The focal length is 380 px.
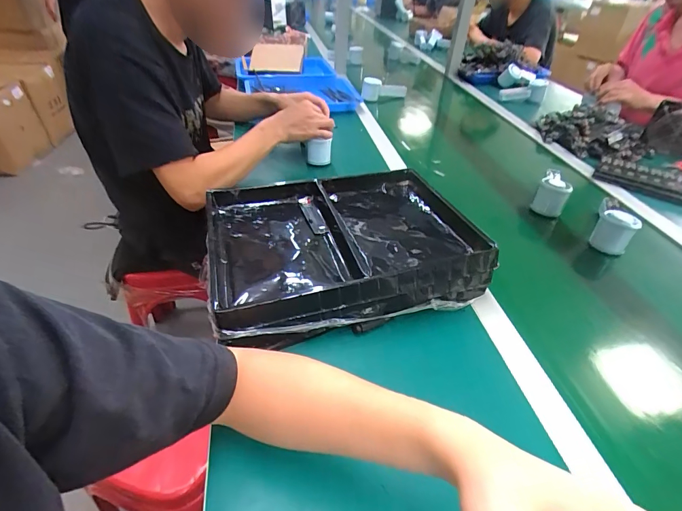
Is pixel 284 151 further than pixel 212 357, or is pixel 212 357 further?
pixel 284 151

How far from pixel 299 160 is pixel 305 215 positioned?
0.279 m

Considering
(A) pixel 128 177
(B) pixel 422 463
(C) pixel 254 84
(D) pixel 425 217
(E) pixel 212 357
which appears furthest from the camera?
(C) pixel 254 84

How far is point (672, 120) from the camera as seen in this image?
36.96 inches

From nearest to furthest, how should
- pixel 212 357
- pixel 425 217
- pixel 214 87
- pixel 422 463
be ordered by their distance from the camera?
pixel 422 463 → pixel 212 357 → pixel 425 217 → pixel 214 87

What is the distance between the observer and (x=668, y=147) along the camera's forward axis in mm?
956

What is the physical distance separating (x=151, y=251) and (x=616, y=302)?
1078 millimetres

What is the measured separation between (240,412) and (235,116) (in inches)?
33.85

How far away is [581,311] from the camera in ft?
2.897

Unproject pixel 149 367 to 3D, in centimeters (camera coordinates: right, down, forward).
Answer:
(-13.7, 8.0, 27.0)

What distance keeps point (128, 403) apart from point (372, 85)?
1195mm

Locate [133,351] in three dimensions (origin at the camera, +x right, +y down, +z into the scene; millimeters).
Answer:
(-146, 68, 265)

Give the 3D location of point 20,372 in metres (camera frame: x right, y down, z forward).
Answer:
(-0.167, 0.061, 0.197)

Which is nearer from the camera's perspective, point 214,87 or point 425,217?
point 425,217

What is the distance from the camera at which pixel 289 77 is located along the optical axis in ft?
4.355

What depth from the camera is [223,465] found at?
343 millimetres

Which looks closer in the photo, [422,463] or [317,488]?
[422,463]

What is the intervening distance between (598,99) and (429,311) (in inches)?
46.02

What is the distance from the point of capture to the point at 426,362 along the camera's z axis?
51.7 cm

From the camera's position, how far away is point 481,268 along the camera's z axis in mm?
499

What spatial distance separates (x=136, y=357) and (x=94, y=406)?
4.1cm

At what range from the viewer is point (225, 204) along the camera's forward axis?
2.037 feet

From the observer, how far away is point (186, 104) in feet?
2.656
